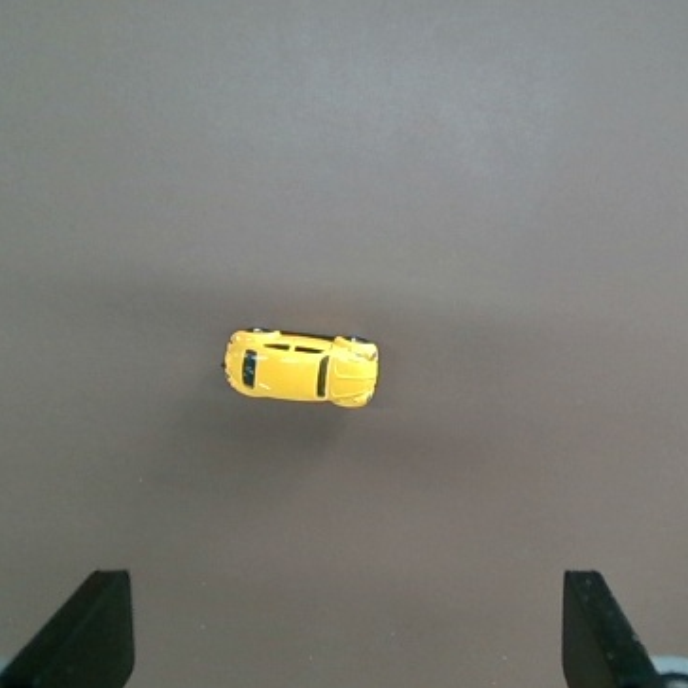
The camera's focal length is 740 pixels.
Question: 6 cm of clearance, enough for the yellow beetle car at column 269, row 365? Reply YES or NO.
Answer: YES

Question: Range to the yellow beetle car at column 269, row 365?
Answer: approx. 19.2 in

